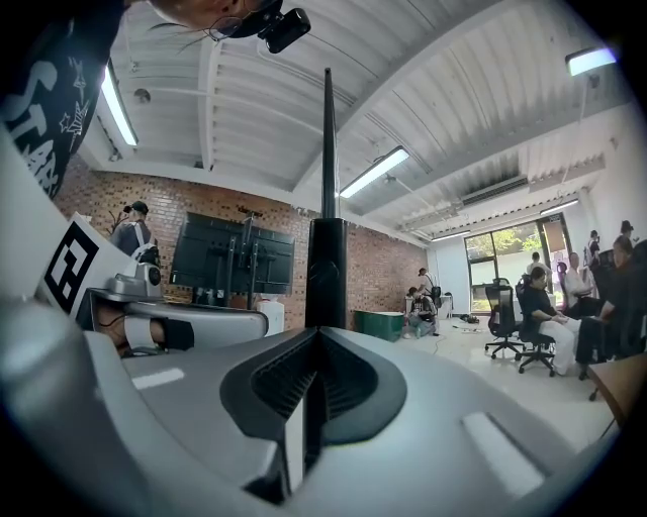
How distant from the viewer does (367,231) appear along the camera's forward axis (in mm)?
3116

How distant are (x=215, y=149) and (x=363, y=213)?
9.089 ft

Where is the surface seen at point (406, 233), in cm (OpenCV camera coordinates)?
(235.2, -60.5, 398.0)

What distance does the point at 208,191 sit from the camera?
1.650m

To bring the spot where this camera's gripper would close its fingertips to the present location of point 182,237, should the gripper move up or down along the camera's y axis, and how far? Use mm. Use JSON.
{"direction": "up", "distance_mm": 196}

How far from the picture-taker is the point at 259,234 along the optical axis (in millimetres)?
1425

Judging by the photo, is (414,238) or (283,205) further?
(414,238)

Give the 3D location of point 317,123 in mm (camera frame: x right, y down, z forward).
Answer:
(-60, -1388, 1314)

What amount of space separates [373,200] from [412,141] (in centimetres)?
140.1

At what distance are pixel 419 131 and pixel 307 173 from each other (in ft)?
4.793

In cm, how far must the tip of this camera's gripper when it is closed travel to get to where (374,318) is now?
244.9

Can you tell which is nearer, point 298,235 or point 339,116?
point 339,116

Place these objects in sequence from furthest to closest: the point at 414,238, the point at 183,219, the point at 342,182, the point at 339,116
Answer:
the point at 414,238
the point at 342,182
the point at 339,116
the point at 183,219

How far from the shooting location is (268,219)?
6.674 ft

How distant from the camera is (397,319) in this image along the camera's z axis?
7.875 ft

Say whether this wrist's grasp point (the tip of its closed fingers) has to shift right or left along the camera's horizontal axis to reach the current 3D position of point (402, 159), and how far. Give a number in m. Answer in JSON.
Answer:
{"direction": "right", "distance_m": 0.821}

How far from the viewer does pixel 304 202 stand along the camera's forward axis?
237.9 cm

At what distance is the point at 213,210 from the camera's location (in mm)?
1660

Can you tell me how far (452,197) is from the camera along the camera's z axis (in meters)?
2.326

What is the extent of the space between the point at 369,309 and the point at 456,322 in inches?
111.75

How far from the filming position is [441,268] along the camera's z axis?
4073 millimetres

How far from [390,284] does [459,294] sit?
2.546 metres

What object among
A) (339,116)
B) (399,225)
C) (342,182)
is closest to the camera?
(339,116)

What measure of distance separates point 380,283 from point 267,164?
297.3cm

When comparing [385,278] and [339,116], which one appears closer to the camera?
[339,116]

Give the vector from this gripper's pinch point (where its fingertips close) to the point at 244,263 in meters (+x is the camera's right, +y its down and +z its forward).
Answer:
(-0.656, 0.013, 1.080)

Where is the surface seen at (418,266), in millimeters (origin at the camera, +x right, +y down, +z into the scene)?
(2769, 323, 4058)
